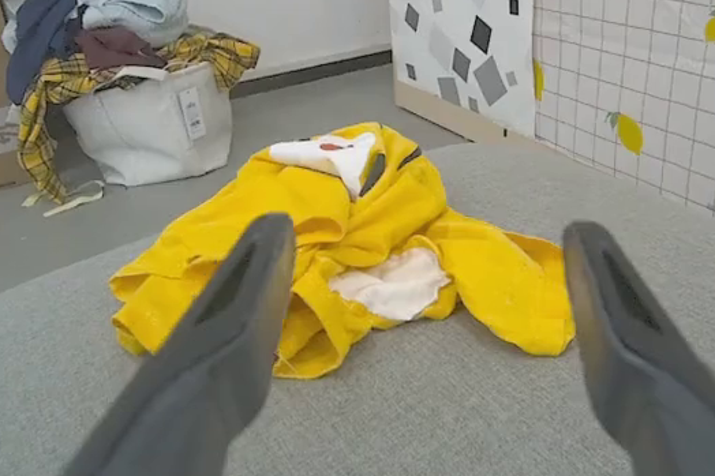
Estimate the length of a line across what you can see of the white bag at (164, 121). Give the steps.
Actual size ≈ 31.7 cm
Endpoints: (78, 135), (229, 111)
Apparent size = √((229 - 78)² + (135 - 111)²) = 153 px
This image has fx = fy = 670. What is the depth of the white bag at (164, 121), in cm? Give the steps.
Distance from the camera = focal length · actual size / apparent size = 670 · 31.7 / 153 = 138.8 cm
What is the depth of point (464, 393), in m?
0.30
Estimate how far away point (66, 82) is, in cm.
128.1
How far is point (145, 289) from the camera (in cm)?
36.3
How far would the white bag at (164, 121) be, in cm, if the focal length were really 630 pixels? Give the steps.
Distance from the camera = focal length · actual size / apparent size = 630 · 31.7 / 153 = 130.5 cm
